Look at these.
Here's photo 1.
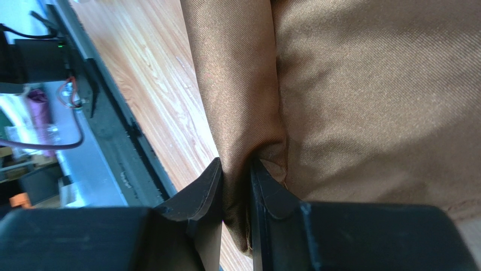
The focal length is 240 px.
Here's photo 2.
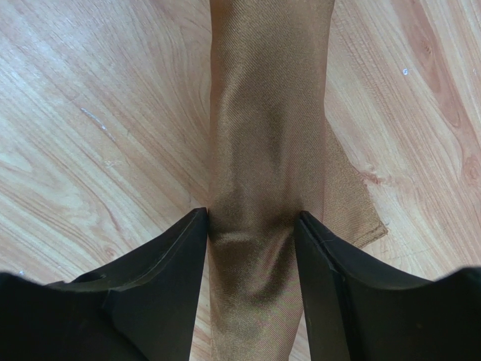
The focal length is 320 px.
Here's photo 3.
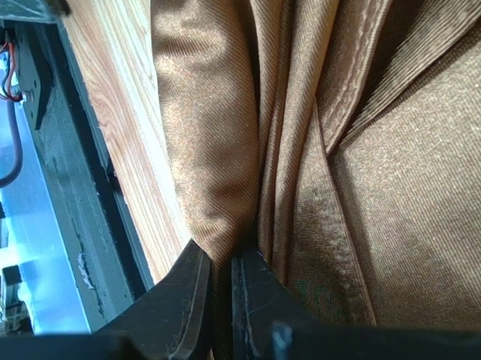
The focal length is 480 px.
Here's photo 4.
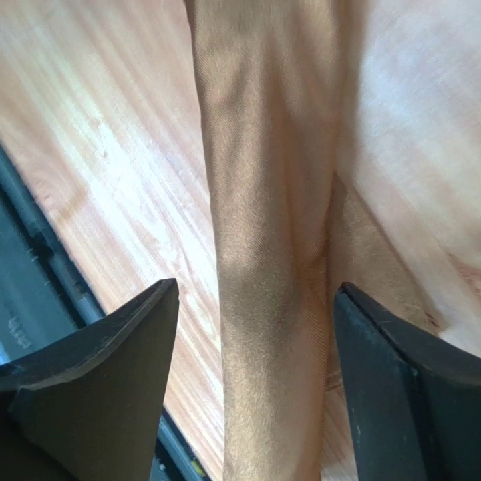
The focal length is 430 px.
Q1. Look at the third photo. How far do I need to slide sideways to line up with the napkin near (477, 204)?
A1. 5cm right

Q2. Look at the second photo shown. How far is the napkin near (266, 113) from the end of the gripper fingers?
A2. 5cm

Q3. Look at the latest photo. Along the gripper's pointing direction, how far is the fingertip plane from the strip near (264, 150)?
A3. 5cm

